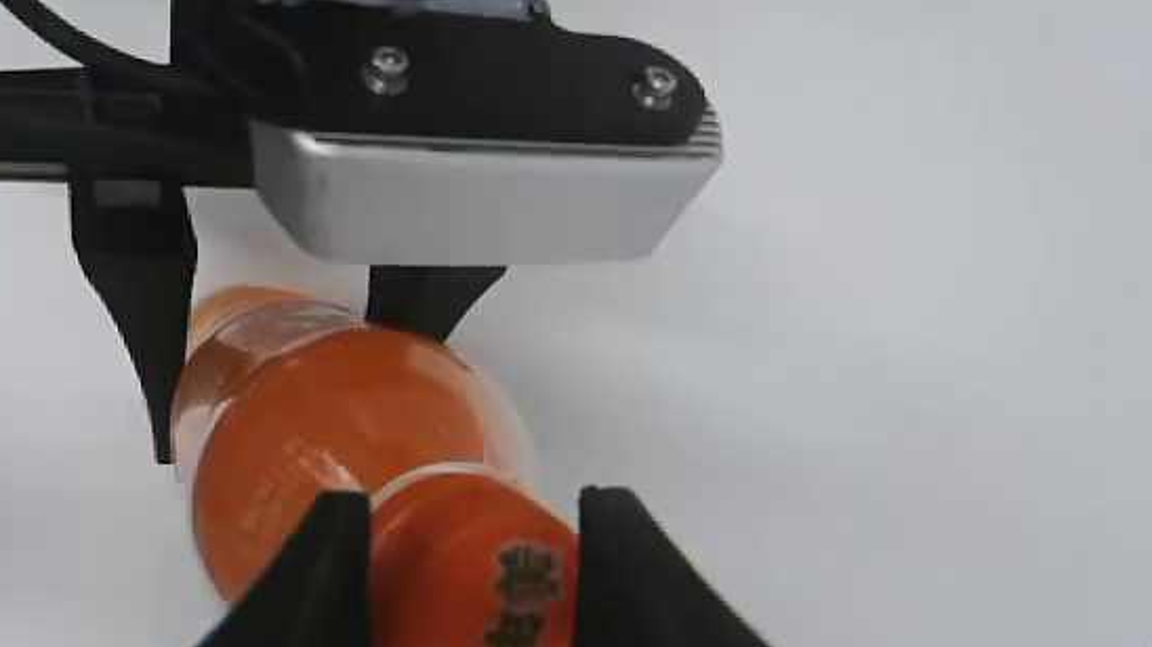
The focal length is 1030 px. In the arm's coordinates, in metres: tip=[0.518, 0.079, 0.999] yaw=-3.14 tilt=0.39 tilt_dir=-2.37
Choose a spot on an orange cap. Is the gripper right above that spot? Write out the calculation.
Orange cap: pixel (488, 627)
Spot straight below the gripper: (478, 575)
Error right in the picture ≈ -0.002 m
Error up in the picture ≈ -0.002 m
Picture right, in the arm's axes = (cos(yaw), sin(yaw)) = (cos(-3.14), sin(-3.14)) = (-1.000, -0.002)
Picture up, in the arm's axes = (-sin(yaw), cos(yaw)) = (0.002, -1.000)
Move = error right × picture right + error up × picture up = -0.002 × (-1.000, -0.002) + (-0.002) × (0.002, -1.000) = (0.002, 0.002) m
Goal = tip + move = (0.518, 0.079) + (0.002, 0.002) = (0.520, 0.081) m
Length of the move = √(0.002² + 0.002²) = 0.003 m
Lined up (within 0.02 m)? 0.003 < 0.02, so yes
